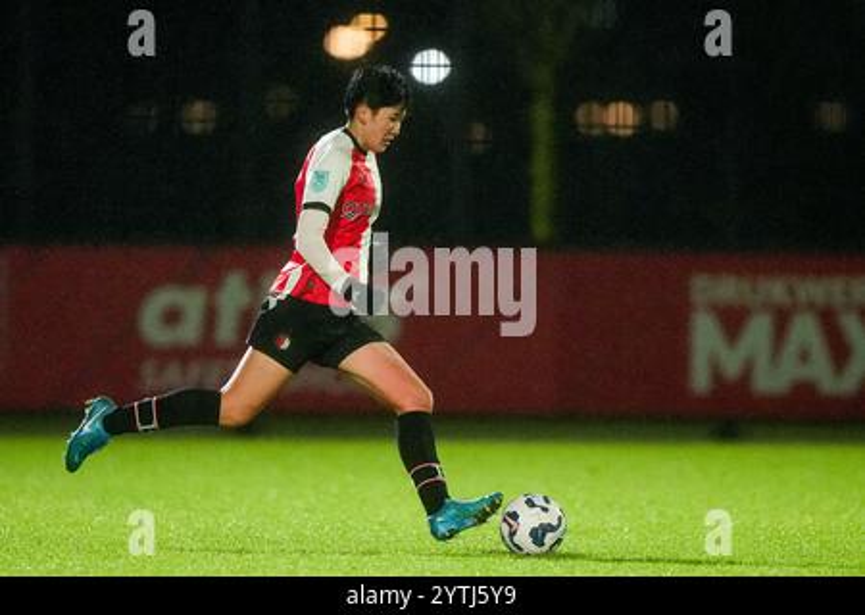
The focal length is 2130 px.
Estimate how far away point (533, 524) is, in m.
9.078
